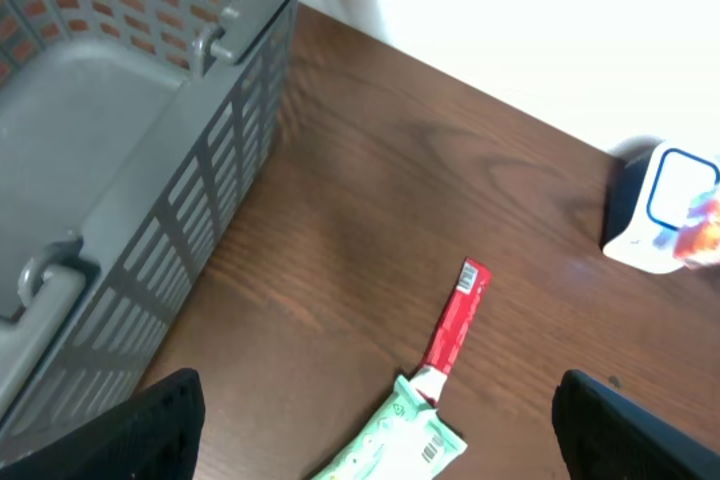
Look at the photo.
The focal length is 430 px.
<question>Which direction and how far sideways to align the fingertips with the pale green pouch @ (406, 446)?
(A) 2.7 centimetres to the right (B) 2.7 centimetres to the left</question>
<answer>A</answer>
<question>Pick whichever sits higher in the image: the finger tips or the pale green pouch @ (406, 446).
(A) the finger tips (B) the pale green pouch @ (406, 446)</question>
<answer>A</answer>
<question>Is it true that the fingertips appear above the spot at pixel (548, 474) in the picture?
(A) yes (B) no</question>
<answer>A</answer>
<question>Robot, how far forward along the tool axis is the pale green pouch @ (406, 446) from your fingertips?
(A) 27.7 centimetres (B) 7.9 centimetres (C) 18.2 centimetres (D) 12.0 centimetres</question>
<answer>C</answer>
